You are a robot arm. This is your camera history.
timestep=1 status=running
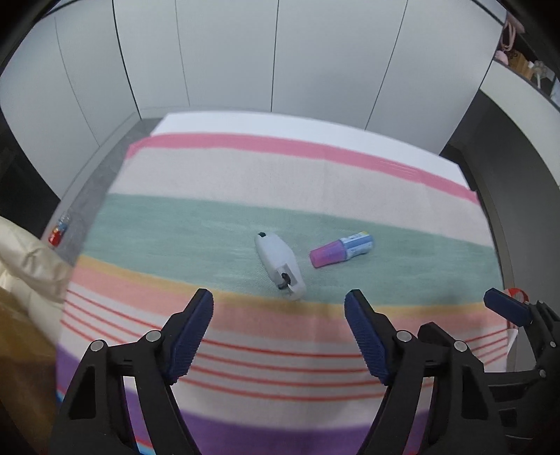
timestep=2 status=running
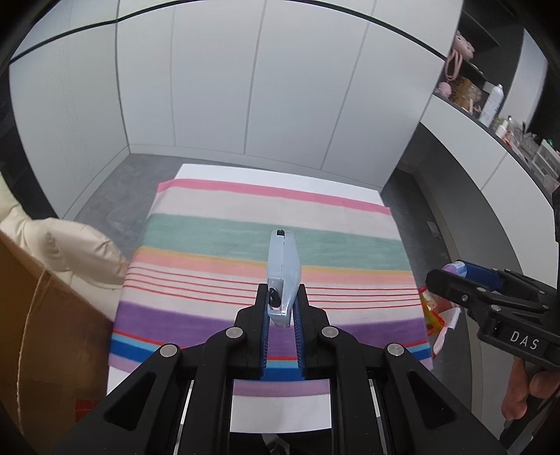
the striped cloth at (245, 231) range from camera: 397 millimeters
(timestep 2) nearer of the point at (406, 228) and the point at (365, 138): The point at (365, 138)
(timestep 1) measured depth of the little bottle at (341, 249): 170 millimeters
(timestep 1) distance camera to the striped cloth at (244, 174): 223 millimeters
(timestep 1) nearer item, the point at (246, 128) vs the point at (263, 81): The point at (246, 128)
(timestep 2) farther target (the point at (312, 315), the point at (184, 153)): The point at (184, 153)
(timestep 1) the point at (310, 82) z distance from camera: 751 millimeters
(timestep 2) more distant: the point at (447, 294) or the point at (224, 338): The point at (447, 294)
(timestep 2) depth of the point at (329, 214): 463 millimeters
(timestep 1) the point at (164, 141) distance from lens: 249 millimeters
